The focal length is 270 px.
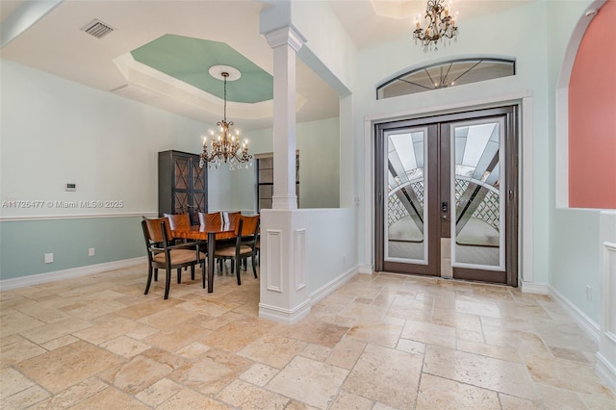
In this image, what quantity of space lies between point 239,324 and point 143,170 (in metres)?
4.03

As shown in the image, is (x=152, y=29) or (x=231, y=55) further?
(x=231, y=55)

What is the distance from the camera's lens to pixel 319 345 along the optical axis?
211 cm

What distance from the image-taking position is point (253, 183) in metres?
6.98

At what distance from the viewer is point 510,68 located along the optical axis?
3.57 m

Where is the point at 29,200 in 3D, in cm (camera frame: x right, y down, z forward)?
(-382, -6, 376)

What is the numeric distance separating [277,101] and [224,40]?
3.78ft

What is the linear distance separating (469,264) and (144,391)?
153 inches

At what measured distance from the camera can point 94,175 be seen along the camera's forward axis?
4457mm

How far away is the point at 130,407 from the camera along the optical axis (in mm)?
1451

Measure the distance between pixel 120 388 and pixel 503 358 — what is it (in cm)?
248

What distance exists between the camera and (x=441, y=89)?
12.5ft

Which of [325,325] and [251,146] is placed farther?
[251,146]

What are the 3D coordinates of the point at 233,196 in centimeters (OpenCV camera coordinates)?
(-195, -21, 716)

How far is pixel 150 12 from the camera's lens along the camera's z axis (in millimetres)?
2707

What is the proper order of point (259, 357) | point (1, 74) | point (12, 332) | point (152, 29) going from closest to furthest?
1. point (259, 357)
2. point (12, 332)
3. point (152, 29)
4. point (1, 74)

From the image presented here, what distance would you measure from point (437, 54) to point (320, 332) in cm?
387

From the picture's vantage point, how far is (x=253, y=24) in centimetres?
278

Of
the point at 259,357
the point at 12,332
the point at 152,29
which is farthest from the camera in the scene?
the point at 152,29

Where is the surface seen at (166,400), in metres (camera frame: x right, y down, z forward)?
(-0.77, 1.07, 1.50)

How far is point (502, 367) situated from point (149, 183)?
5709mm

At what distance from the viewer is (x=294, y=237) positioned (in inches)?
99.9
